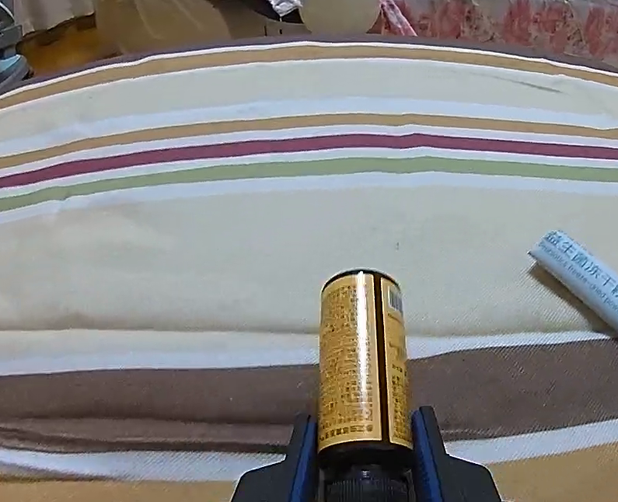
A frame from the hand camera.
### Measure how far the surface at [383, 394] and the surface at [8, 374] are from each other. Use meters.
0.126 meters

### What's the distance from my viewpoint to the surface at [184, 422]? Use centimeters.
12.6 centimeters

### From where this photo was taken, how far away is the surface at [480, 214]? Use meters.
0.185 meters

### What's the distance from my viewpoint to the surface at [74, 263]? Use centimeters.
17.1 centimeters

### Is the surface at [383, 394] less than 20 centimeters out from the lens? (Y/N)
Y

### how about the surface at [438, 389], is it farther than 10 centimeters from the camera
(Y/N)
Y

